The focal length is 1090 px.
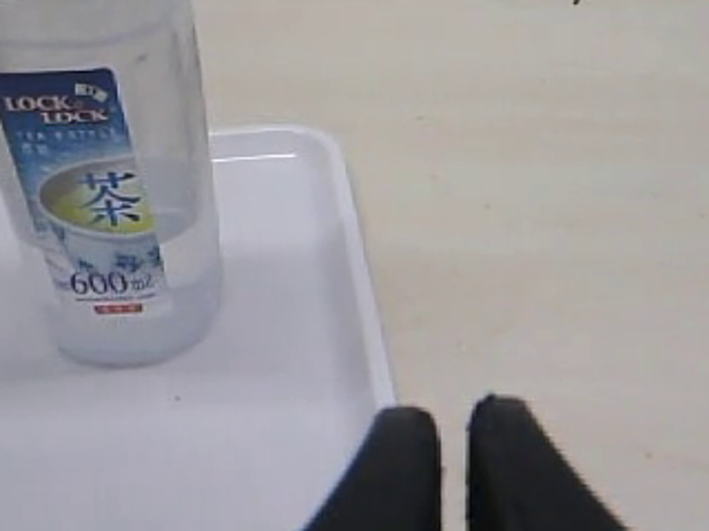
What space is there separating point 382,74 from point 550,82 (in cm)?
9.1

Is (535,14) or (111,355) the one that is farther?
(535,14)

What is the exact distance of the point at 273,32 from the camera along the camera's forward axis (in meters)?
0.63

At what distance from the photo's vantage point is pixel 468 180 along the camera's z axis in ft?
1.67

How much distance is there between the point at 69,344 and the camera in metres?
0.41

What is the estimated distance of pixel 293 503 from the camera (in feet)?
1.19

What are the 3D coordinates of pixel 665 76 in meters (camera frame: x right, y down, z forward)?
(0.169, -0.103, 0.582)

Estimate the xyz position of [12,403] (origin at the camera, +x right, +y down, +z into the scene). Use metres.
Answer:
(-0.123, 0.050, 0.404)

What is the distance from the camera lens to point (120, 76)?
12.69 inches

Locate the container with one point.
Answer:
[105, 164]

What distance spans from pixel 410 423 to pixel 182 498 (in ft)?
0.90

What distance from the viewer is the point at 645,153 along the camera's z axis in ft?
1.71

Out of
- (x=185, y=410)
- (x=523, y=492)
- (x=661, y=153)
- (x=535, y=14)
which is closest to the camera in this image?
(x=523, y=492)

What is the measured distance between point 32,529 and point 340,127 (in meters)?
0.26

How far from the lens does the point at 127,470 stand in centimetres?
37.7

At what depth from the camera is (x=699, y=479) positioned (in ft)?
1.20

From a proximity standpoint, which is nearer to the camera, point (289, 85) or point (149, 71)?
point (149, 71)

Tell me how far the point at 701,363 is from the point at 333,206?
172 millimetres
